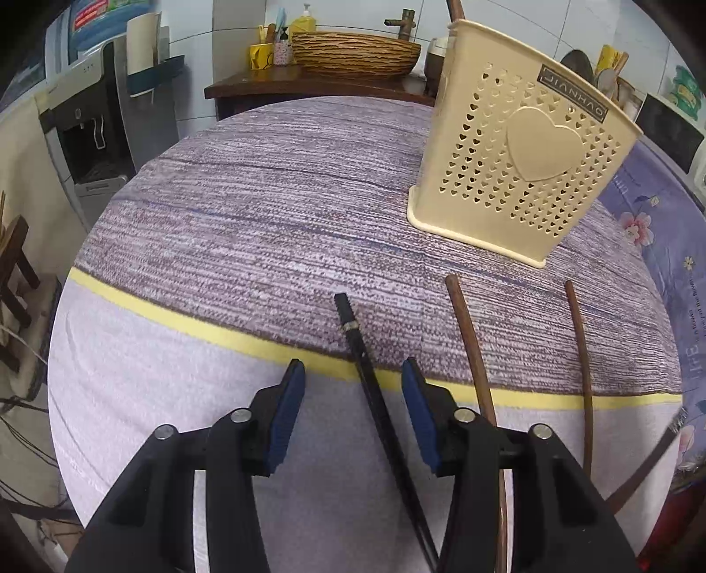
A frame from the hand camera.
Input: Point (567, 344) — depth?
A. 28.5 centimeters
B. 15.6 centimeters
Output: B
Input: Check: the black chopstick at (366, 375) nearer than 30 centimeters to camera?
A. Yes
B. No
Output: A
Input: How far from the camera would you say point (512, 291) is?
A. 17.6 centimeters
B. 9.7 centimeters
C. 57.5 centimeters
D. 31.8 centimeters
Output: A
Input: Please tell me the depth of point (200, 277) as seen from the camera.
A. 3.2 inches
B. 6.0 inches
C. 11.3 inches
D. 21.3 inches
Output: B
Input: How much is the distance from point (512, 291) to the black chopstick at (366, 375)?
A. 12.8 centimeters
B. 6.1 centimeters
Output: A
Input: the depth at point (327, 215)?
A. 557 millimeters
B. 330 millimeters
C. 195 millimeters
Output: C
